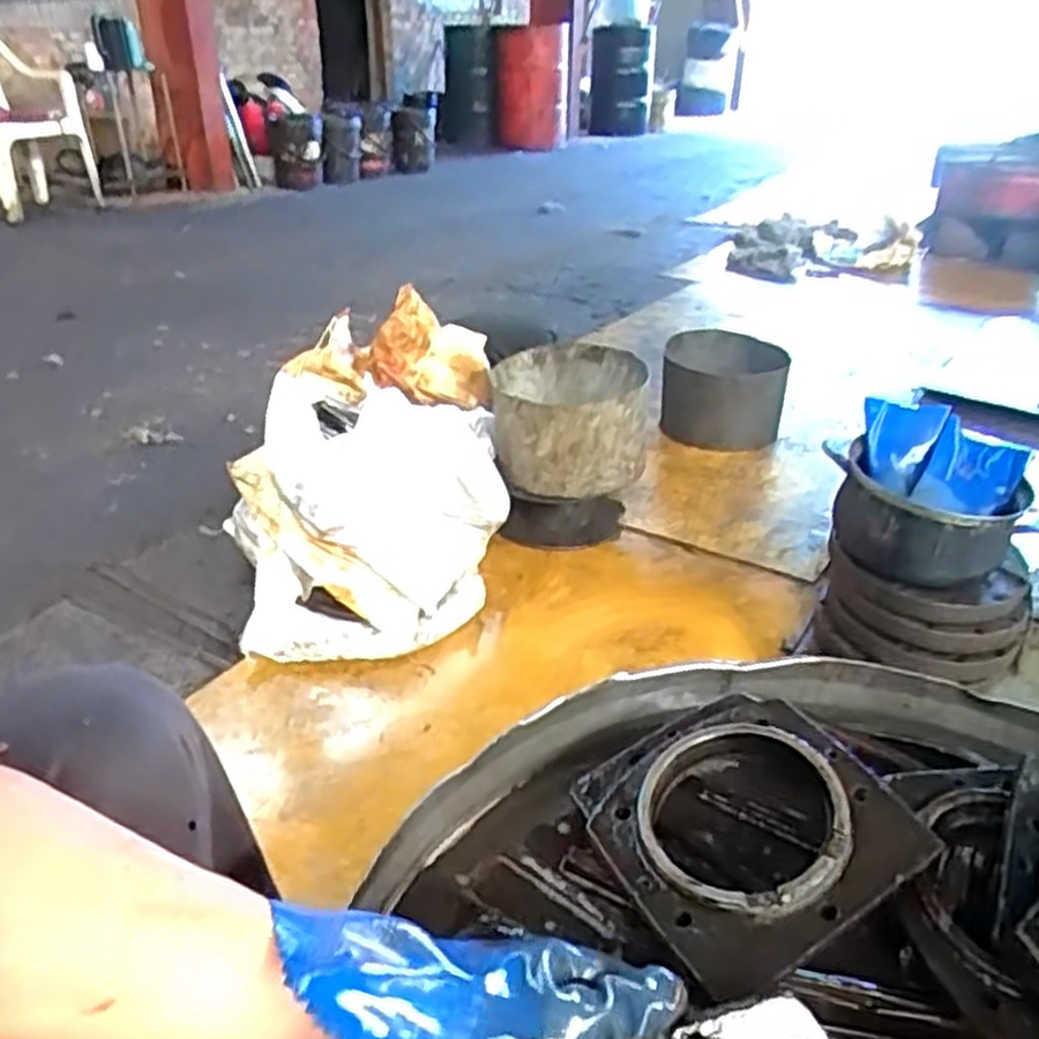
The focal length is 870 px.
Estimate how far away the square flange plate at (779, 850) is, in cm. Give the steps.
Opposite edges: (664, 725), (832, 941)
Actual span ≈ 16.2 cm
Apparent span = sqrt((832 - 664)^2 + (941 - 725)^2) = 274 px
Distance from the camera = focal length * actual span / apparent span = 870 * 16.2 / 274 = 51.4 cm
